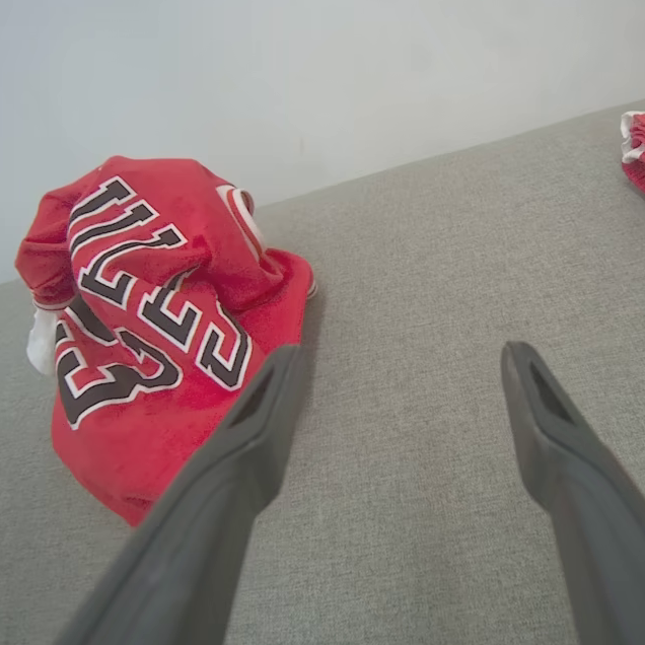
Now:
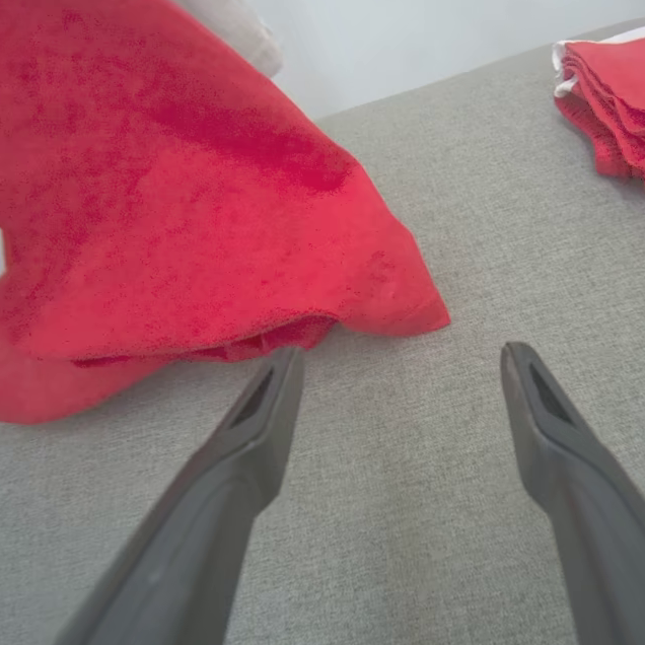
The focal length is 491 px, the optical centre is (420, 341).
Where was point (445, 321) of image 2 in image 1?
hidden
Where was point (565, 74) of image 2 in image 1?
[633, 143]
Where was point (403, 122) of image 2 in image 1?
[474, 177]
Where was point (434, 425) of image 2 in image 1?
[505, 462]
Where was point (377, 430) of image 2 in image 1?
[452, 462]
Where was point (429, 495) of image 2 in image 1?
[500, 526]
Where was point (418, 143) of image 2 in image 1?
[490, 198]
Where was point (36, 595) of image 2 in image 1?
hidden
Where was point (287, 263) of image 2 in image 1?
moved
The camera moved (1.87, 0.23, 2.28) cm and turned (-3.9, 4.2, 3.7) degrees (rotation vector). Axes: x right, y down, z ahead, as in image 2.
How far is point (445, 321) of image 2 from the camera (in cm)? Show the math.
Same point in image 1: hidden, so can't triangulate
Depth by eye ≈ 22.7 cm
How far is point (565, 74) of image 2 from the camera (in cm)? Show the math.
Same point in image 1: (633, 143)
Lens distortion: small
Without the rotation = (633, 143) rotated by (3.9, -4.2, -3.7) degrees = (583, 97)
Parallax in y = 97 - 74 = 23 px
Pixels from centre = 97 - 341 = -244 px
Depth = (focal length · move down - pixels from centre · move ahead) / parallax = (491 · 0.23 - (-244) · 2.28) / 23 = (112.93 - (-556.32)) / 23 = 669.25 / 23 = 29.1 cm
